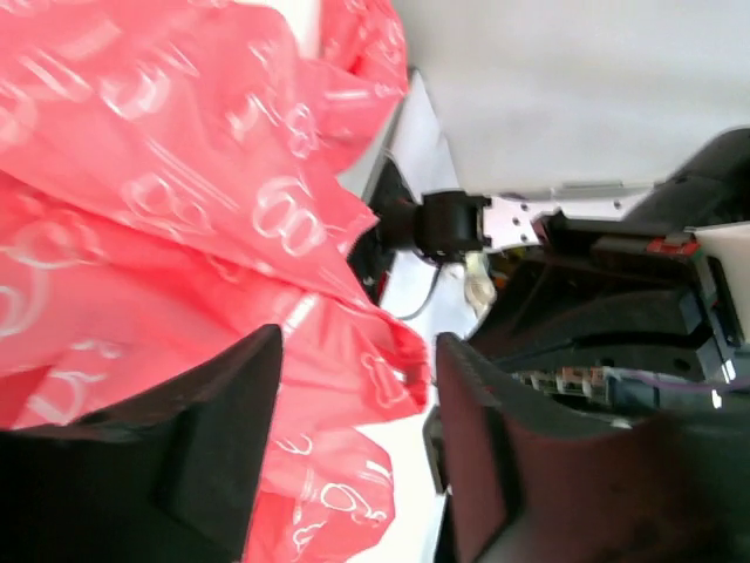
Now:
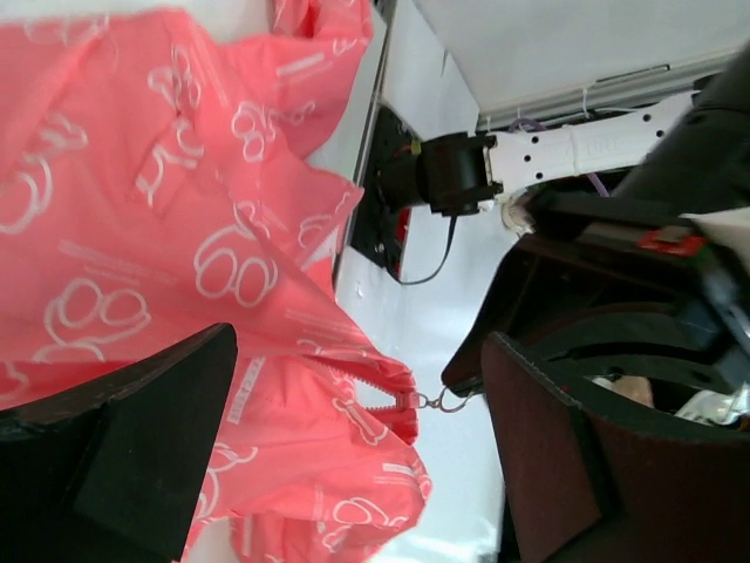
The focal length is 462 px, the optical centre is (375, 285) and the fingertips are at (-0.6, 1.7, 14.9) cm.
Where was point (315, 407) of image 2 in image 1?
[345, 359]
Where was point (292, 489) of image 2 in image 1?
[286, 462]
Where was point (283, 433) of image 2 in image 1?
[313, 374]
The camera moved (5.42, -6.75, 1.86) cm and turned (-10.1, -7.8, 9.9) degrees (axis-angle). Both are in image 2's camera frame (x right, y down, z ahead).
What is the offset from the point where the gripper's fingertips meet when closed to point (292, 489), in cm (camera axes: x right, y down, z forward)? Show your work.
In image 1: (286, 462)
Lens distortion: small
Corrected for the turn = (286, 462) rotated by (10.1, 7.8, -9.9) degrees = (375, 379)
Shift in y = 379 − 489 = -110 px
Pixels from centre = 379 − 285 = 94 px
Depth = (focal length × move down − pixels from centre × move ahead) / shift = (462 × (-6.75) − 94 × 1.86) / (-110) = (-3118.5 − 174.84) / (-110) = -3293.34 / (-110) = 29.9 cm
Right of the camera = (x − centre x) × depth / focal length = (292 − 375) × 29.9 / 462 = -5.4 cm
Down from the camera = (y − centre y) × depth / focal length = (489 − 285) × 29.9 / 462 = 13.2 cm
From the fingertips = (right, down, depth) − fingertips = (-5.4, 13.2, 29.9) − (-0.6, 1.7, 14.9) = (-4.8, 11.5, 15.0) cm
Between the fingers? no
